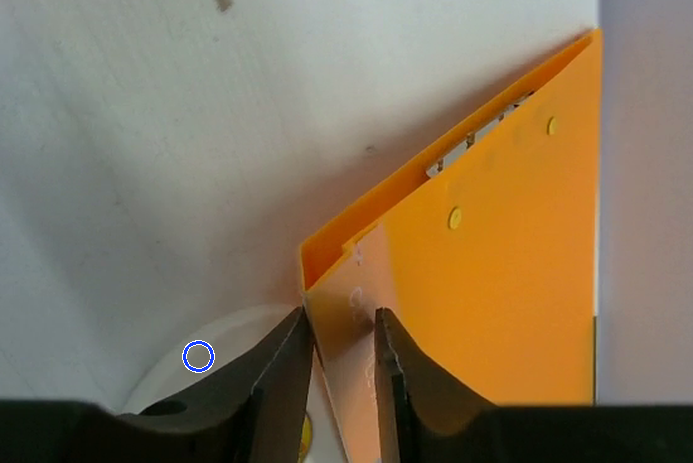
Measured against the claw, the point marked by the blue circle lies left.
